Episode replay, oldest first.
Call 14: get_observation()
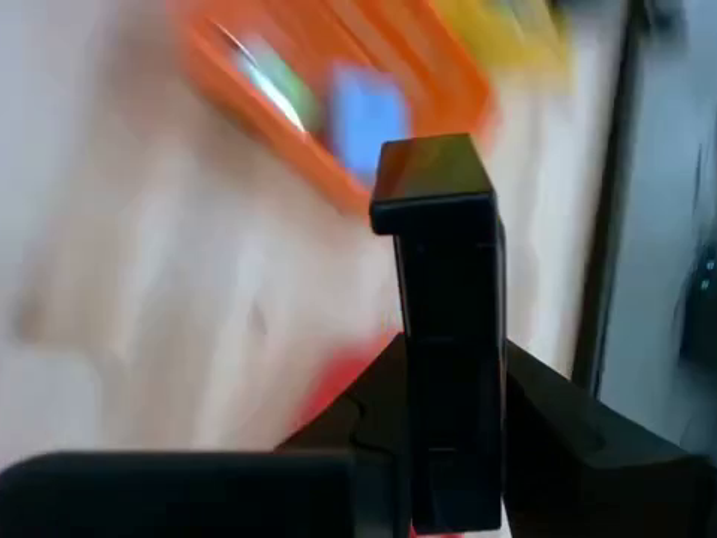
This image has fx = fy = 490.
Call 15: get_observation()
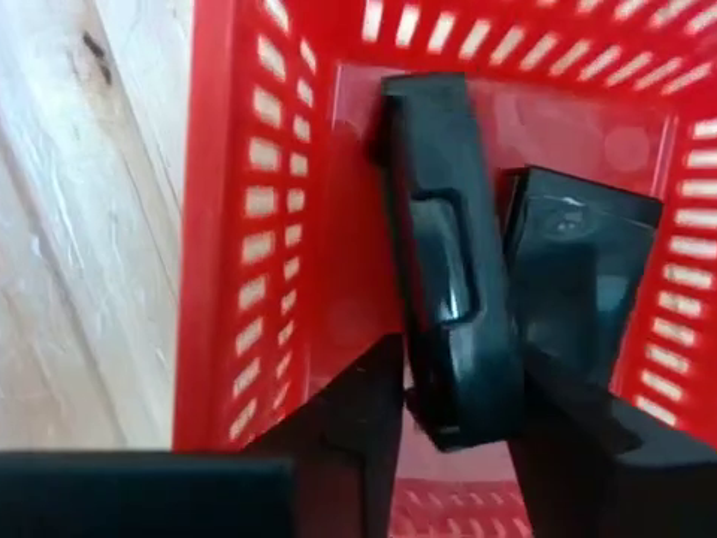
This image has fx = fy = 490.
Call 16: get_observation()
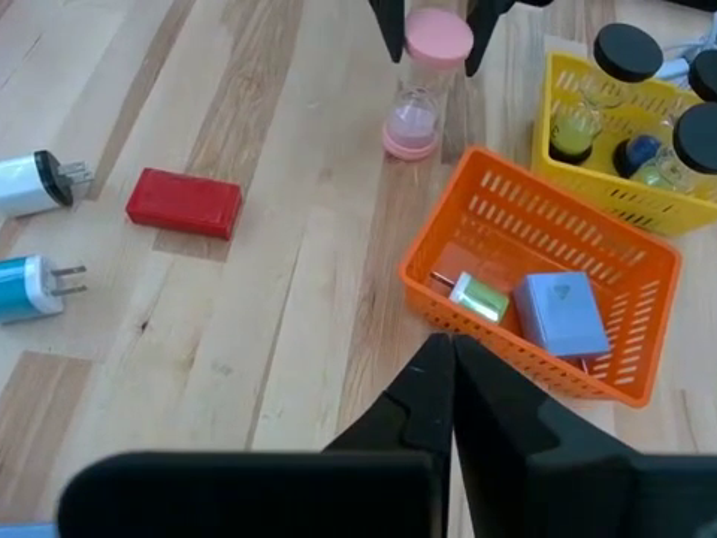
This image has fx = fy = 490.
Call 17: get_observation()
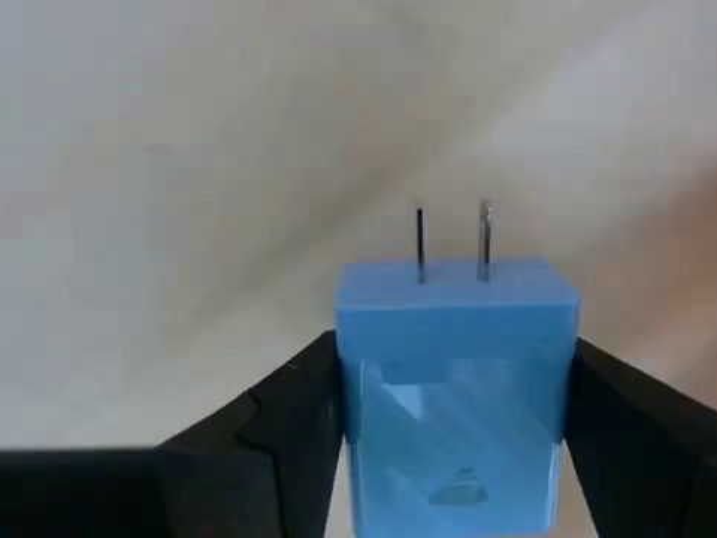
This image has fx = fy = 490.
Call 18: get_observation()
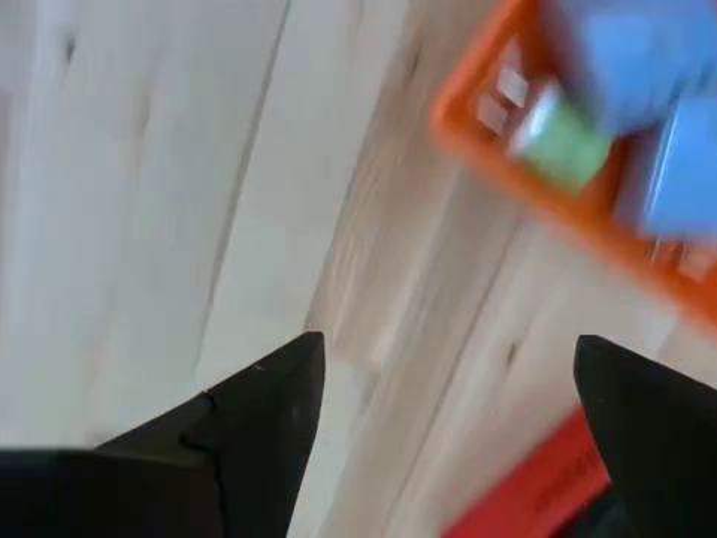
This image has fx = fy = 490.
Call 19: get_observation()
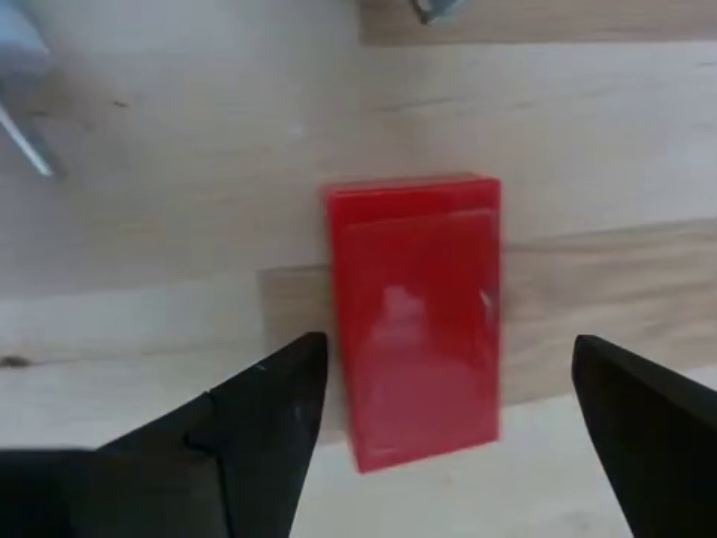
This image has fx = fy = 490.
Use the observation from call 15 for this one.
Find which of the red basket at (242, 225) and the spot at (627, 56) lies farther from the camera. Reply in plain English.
My answer is the spot at (627, 56).

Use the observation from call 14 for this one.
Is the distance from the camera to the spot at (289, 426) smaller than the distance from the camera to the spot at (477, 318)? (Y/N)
N.

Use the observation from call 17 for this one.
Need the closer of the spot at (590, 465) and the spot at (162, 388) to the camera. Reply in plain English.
The spot at (590, 465) is nearer the lens.

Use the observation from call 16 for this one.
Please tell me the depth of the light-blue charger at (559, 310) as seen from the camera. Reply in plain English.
I'd estimate 29.4 cm.

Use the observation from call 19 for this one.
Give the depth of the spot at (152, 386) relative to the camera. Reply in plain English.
Roughly 10.7 cm.

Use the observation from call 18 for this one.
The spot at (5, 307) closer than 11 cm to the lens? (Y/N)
N.

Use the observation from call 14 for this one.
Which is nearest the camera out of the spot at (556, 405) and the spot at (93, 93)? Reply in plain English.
Pretty sure it's the spot at (556, 405).

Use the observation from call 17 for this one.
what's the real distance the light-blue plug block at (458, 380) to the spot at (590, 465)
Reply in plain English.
Roughly 2.8 cm.

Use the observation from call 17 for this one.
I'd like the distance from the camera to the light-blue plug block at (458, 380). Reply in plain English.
Around 8.9 cm.

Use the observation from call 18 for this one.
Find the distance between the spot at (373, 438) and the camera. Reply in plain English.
Somewhere near 25.4 cm.

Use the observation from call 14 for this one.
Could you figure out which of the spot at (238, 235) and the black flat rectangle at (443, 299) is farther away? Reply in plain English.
The spot at (238, 235), it's more distant.

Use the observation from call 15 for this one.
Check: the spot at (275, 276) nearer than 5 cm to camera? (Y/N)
N.

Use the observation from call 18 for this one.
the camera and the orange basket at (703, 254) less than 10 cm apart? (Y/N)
N.

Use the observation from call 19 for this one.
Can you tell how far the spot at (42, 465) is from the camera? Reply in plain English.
3.8 cm from the camera.

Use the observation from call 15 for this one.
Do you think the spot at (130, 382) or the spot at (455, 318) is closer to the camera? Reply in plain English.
The spot at (455, 318) is the nearer one.

